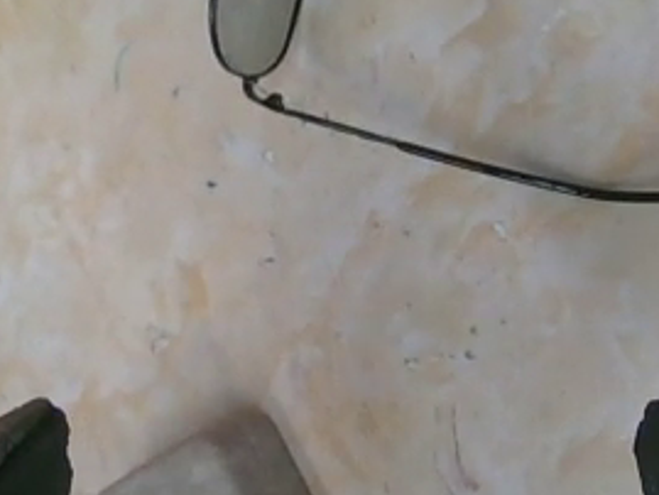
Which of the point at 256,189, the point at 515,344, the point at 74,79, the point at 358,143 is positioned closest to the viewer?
the point at 515,344

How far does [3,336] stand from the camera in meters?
0.396

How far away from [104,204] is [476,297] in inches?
5.95

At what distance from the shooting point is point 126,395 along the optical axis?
36.4cm

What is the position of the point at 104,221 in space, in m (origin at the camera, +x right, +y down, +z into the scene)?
(-0.083, -0.009, 0.363)

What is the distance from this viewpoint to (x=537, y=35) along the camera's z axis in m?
0.272

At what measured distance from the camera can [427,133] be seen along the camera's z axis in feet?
0.958

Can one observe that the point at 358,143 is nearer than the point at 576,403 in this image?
No

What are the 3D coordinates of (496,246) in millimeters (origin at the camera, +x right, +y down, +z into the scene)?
(50, 0, 283)

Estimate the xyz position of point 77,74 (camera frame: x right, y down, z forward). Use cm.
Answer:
(-9.3, -6.4, 36.4)

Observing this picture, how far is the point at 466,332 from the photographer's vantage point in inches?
11.42

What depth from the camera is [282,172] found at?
12.60 inches

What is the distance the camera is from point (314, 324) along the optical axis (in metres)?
0.318

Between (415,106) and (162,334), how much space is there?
0.421 ft

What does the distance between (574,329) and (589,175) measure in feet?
0.145

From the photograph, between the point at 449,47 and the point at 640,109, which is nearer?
the point at 640,109

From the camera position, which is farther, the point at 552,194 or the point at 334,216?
the point at 334,216

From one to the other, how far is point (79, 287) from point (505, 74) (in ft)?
0.609

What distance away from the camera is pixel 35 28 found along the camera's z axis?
0.373m

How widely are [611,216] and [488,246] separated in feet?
0.124

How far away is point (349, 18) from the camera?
30.3 centimetres

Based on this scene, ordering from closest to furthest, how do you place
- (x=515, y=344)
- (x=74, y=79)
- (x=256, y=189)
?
1. (x=515, y=344)
2. (x=256, y=189)
3. (x=74, y=79)

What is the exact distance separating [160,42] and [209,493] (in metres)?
0.156
